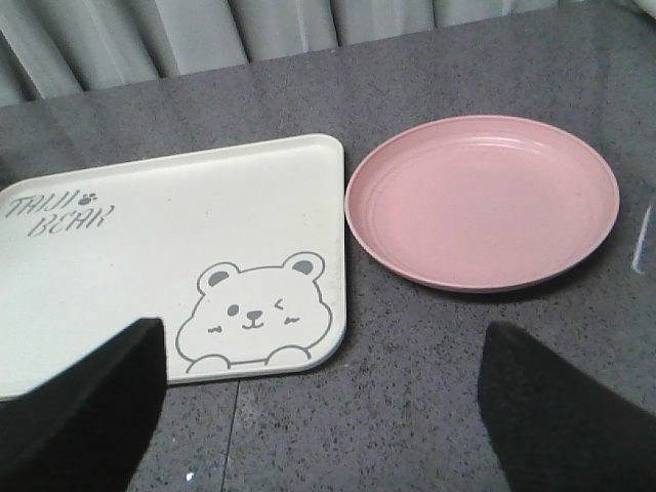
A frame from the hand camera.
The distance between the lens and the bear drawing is 0.38m.
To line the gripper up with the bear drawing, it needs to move 0.05m to the left.
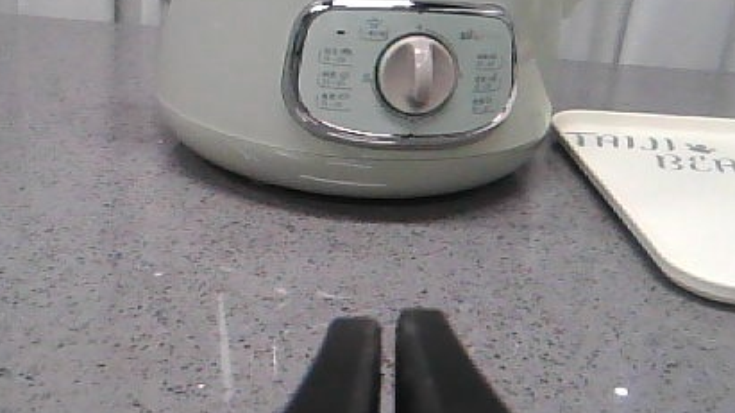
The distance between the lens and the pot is 0.43m.
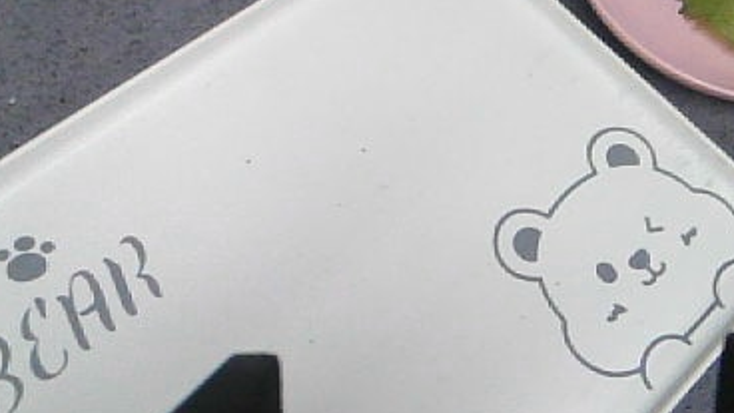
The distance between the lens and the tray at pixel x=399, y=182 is 0.46m.
